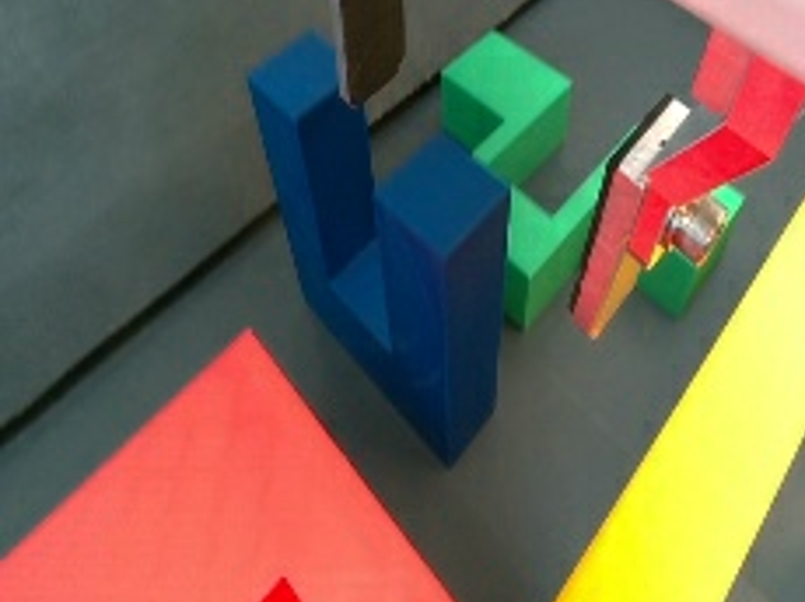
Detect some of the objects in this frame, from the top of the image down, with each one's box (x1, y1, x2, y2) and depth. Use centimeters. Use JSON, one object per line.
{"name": "blue U-shaped block", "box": [248, 35, 508, 462], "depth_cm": 17.4}
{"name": "red block", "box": [630, 126, 770, 266], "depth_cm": 9.5}
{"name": "red block", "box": [574, 168, 644, 332], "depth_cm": 11.0}

